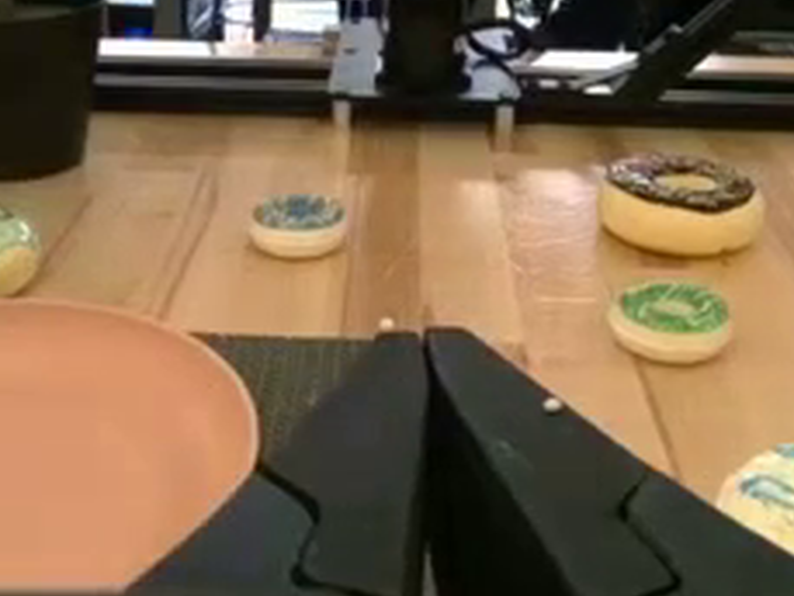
how wide would u say the small donut at x=677, y=209 is
No need to be exact.
8 cm.
